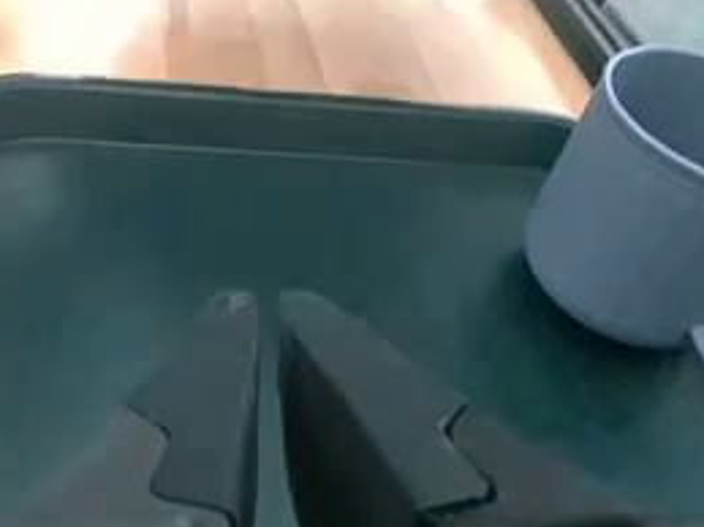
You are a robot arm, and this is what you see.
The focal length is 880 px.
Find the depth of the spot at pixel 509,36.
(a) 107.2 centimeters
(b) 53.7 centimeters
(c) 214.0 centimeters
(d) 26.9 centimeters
(b)

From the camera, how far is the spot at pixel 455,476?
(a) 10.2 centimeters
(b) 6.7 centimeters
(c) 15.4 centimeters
(b)

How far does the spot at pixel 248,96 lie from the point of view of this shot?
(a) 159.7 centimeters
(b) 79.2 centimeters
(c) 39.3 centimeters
(c)

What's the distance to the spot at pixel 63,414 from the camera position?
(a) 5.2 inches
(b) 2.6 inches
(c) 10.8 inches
(c)

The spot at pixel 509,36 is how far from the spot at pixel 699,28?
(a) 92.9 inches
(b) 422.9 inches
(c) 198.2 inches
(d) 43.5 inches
(a)

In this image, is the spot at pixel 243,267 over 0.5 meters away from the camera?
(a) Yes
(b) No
(b)

